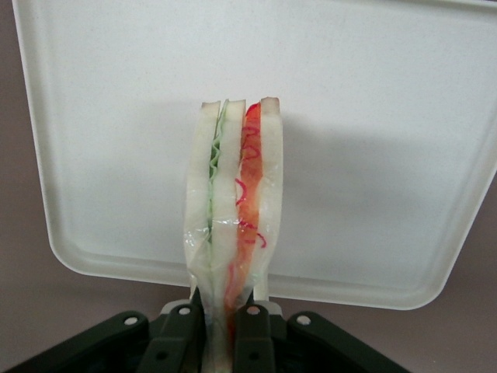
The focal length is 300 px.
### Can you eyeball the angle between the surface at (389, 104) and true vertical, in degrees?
90°

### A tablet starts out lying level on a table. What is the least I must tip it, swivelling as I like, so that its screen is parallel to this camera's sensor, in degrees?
21°

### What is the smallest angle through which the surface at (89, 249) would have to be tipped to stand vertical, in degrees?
87°

